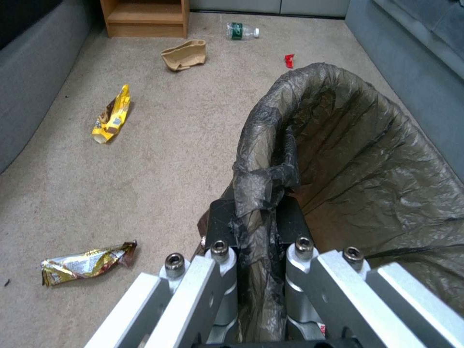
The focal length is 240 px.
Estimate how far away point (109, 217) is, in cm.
61.8
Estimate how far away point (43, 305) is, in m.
0.490
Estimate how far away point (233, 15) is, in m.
1.451
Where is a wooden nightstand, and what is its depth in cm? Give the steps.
Pixel: (160, 18)
Opposite edges: (104, 19), (188, 19)
Size in pixels = 188 − 104 = 84 px
True size ≈ 41.4 cm
Distance from the camera = focal length × true size ÷ size in pixels = 240 × 41.4 ÷ 84 = 118.3 cm
